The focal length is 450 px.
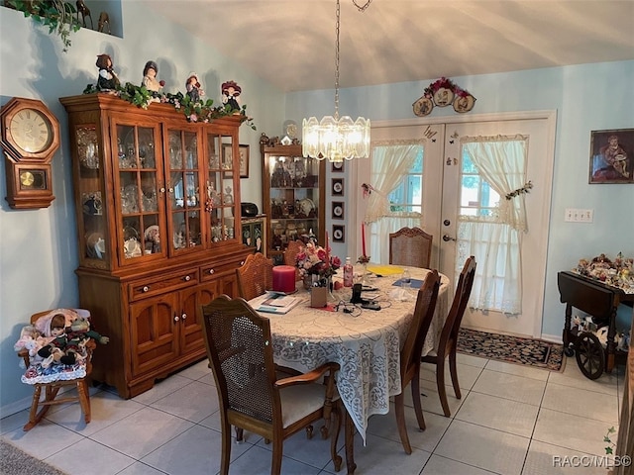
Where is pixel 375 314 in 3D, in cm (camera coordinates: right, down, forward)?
(31, 41, 240)

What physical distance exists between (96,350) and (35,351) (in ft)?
1.82

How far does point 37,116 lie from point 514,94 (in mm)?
3624

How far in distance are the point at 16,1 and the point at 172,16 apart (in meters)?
1.16

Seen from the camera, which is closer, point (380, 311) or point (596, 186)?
point (380, 311)

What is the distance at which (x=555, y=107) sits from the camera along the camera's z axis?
3750 mm

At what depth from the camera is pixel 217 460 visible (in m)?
2.40

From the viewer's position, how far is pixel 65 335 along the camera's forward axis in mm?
2742

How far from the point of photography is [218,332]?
1952mm

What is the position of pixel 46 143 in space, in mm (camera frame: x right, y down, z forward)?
(-1679, -580, 2805)

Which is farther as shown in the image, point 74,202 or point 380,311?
point 74,202

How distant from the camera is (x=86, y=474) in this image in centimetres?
229

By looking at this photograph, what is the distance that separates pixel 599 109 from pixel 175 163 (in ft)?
11.0

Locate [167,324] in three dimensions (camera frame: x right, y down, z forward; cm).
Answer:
(-108, 63, 328)

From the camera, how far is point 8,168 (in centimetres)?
270

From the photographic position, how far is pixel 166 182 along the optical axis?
3285mm

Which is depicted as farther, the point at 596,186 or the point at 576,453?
the point at 596,186

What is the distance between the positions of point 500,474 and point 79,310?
8.76ft

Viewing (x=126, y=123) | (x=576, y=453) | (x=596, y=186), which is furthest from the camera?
(x=596, y=186)

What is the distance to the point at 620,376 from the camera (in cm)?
336

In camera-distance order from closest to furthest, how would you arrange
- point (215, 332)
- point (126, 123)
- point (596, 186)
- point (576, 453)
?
point (215, 332), point (576, 453), point (126, 123), point (596, 186)

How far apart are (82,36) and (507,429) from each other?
3713 millimetres

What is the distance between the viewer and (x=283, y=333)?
7.00ft
